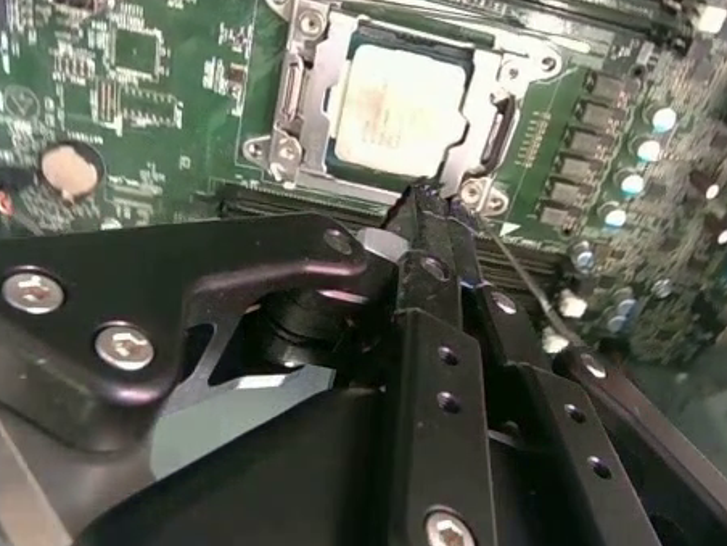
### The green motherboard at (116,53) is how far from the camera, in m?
I'd estimate 0.221 m.

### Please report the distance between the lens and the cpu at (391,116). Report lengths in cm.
The depth is 22.1 cm.

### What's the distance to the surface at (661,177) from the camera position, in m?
About 0.239 m from the camera.

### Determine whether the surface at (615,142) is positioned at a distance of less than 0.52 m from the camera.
Yes

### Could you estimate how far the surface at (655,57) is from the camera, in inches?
The camera is 8.4 in from the surface at (655,57).

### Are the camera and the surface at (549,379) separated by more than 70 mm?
Yes

